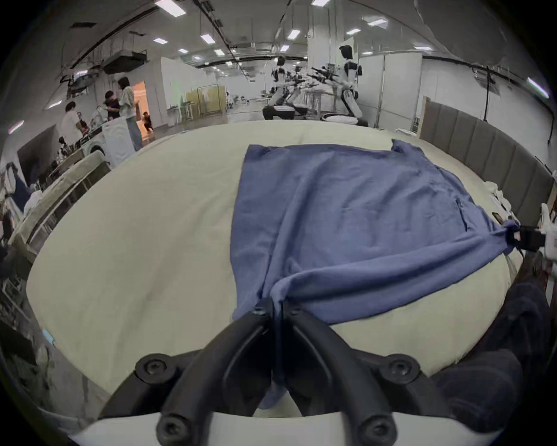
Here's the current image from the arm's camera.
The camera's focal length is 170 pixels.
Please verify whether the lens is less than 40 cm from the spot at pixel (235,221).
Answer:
yes
